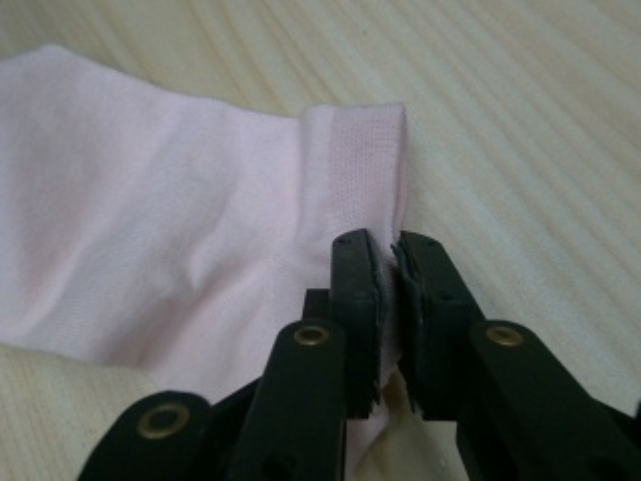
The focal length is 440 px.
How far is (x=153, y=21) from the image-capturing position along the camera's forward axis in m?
0.145

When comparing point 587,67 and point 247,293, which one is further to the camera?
point 587,67

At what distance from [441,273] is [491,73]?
0.077 m

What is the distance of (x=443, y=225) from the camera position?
11.6 cm

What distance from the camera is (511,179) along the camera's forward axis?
11.7cm

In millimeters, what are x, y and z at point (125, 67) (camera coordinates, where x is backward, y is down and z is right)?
(-142, -55, -62)

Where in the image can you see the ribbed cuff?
[369, 181]

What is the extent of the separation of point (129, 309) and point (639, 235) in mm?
126

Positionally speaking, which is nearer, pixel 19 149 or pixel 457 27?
pixel 19 149

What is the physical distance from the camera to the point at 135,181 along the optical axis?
0.348 ft

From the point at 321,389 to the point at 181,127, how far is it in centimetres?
8.1

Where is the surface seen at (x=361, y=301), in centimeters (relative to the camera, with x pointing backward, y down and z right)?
(-7.4, 1.0, 0.7)

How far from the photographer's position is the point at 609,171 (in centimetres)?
11.4

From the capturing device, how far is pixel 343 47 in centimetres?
13.4

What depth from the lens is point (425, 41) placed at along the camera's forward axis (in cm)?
13.1

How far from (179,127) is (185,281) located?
4.2 centimetres

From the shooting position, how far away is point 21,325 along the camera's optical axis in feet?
0.326
